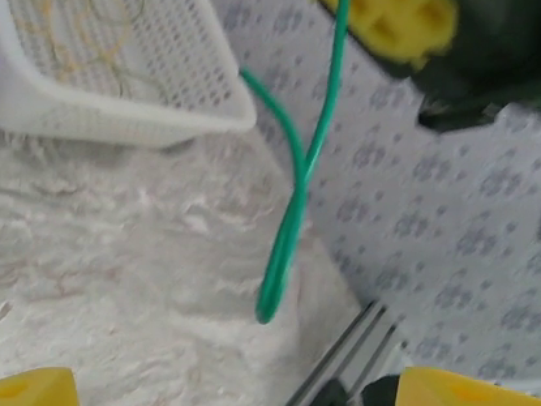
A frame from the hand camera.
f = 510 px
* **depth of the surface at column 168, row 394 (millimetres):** 410
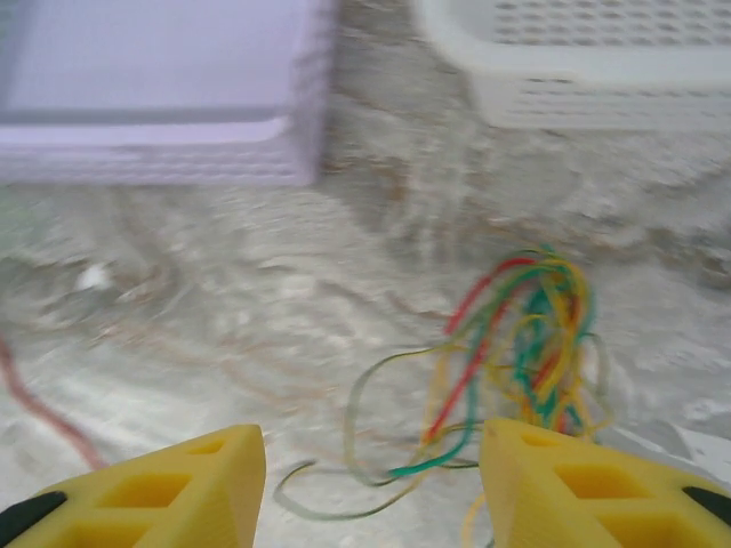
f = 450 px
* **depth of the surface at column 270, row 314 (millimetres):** 263
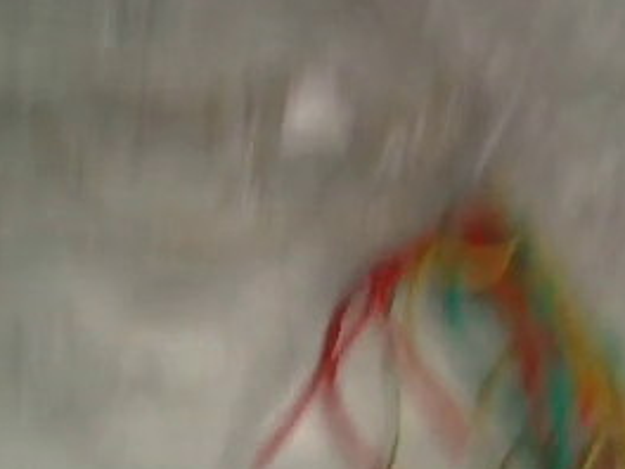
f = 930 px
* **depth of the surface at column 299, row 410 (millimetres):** 270
